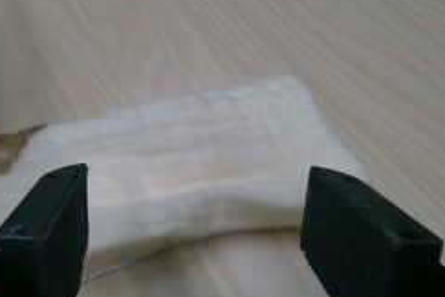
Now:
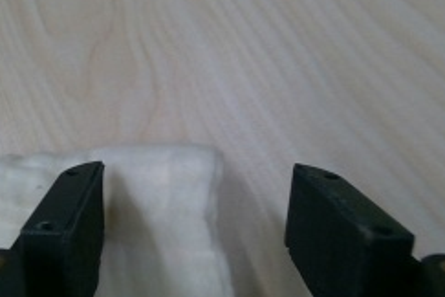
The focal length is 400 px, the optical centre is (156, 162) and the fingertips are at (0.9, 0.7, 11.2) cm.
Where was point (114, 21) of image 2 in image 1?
[135, 17]
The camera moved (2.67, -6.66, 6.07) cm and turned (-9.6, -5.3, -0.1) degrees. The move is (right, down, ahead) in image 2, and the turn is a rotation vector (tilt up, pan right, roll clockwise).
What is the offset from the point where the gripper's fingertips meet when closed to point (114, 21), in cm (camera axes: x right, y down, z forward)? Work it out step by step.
Same point in image 1: (135, 17)
Lens distortion: small
Corrected for the turn = (135, 17) rotated by (9.6, 5.3, 0.1) degrees = (172, -64)
Disparity in y = -64 - 21 = -85 px
Pixels from centre = -64 - 162 = -226 px
Depth = (focal length * move down - pixels from centre * move ahead) / disparity = (400 * (-6.66) - (-226) * 6.07) / (-85) = (-2664 - (-1371.82)) / (-85) = -1292.18 / (-85) = 15.2 cm
Right of the camera = (x - centre x) * depth / focal length = (114 - 156) * 15.2 / 400 = -1.6 cm
Down from the camera = (y - centre y) * depth / focal length = (21 - 162) * 15.2 / 400 = -5.4 cm
From the fingertips = (right, down, depth) - fingertips = (-1.6, -5.4, 15.2) - (0.9, 0.7, 11.2) = (-2.5, -6.1, 4.0) cm
Is that point where the fingertips would close? no
